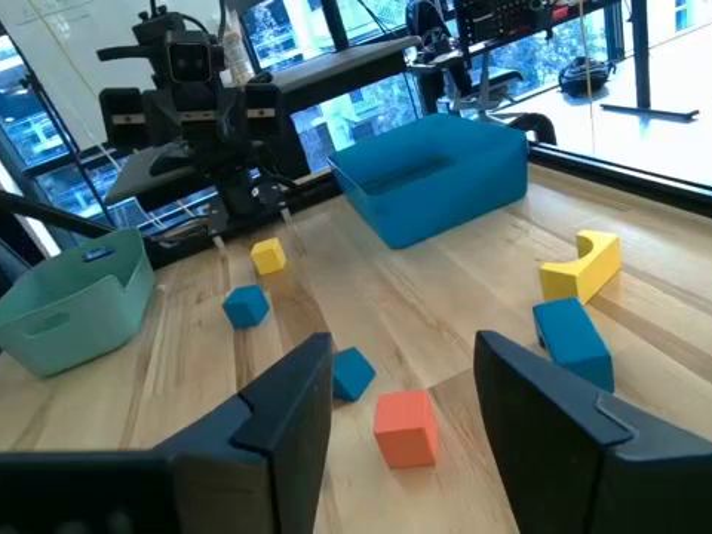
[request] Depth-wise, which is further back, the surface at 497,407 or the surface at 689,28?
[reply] the surface at 689,28
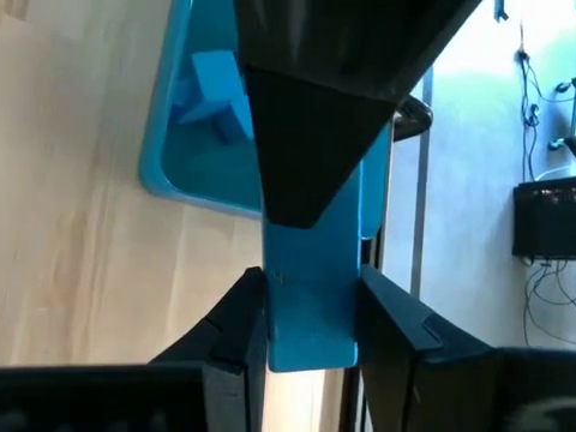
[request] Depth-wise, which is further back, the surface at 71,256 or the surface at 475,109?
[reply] the surface at 475,109
